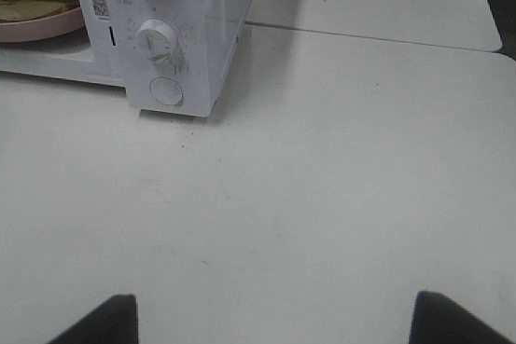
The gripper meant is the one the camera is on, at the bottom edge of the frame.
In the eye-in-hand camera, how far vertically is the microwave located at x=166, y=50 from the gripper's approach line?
Up: 5.1cm.
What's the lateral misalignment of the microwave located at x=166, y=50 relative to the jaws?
Left: 9.6cm.
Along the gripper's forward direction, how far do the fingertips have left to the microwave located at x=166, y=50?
37.5cm.
